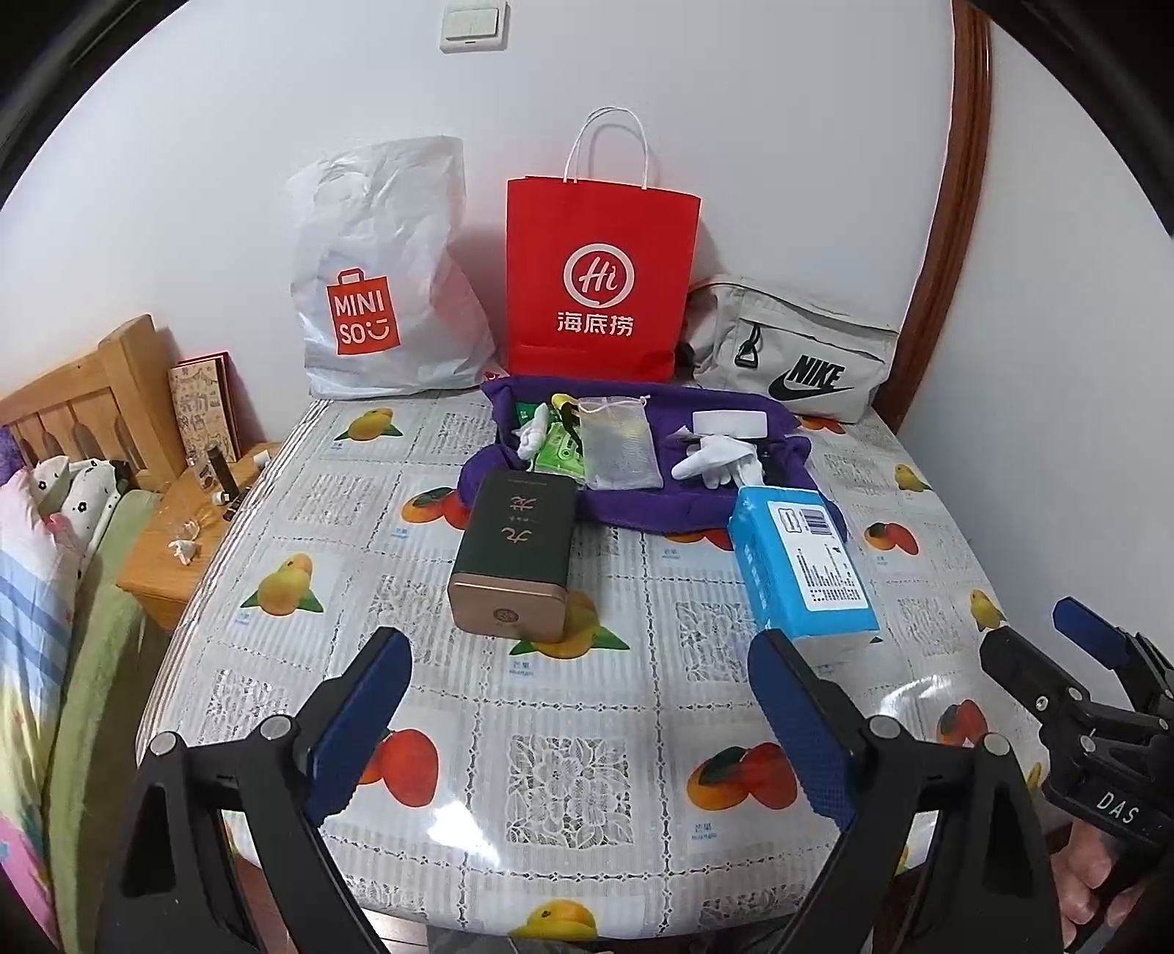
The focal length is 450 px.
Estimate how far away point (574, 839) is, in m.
0.223
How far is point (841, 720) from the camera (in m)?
0.071
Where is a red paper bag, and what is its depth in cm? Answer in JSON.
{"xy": [599, 283], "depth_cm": 50.3}
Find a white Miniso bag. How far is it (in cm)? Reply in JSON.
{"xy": [382, 272], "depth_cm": 40.2}
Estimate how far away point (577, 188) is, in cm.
42.0
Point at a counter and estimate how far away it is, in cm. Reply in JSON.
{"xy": [573, 778], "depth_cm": 25.3}
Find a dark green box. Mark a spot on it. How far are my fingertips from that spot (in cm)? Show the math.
Where the fingertips would meet: at (579, 626), depth: about 13.1 cm
Dark green box: at (514, 558), depth: about 30.4 cm
Forward = object depth - fingertip depth = 30.4 - 13.1 = 17.3 cm
Right of the fingertips: about -4.4 cm
Down from the fingertips: about -0.1 cm
Total distance = sqrt(forward^2 + right^2 + down^2) = sqrt(17.3^2 + (-4.4)^2 + (-0.1)^2) = 17.9 cm
